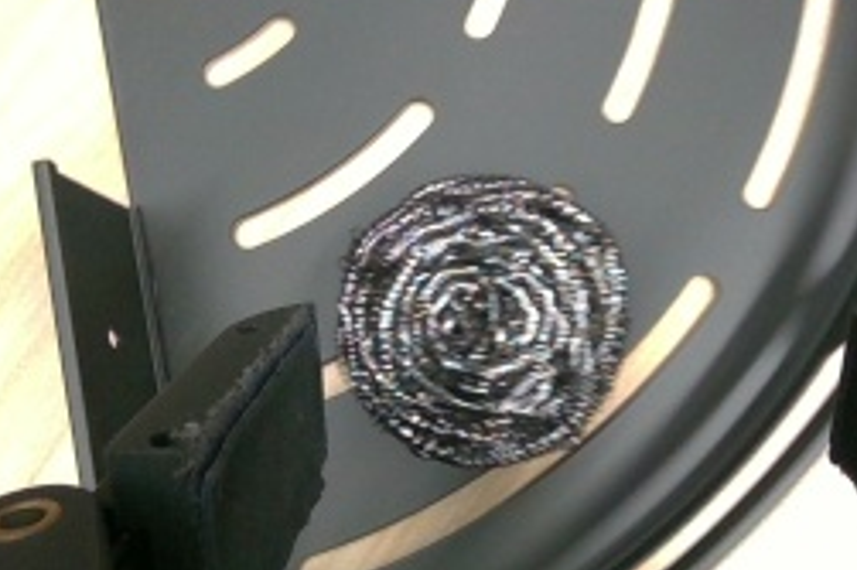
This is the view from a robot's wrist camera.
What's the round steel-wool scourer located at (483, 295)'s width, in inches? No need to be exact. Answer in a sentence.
For the round steel-wool scourer located at (483, 295), the width is 2 in.
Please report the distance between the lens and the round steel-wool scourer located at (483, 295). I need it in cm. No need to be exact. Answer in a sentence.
The range from the camera to the round steel-wool scourer located at (483, 295) is 14 cm.
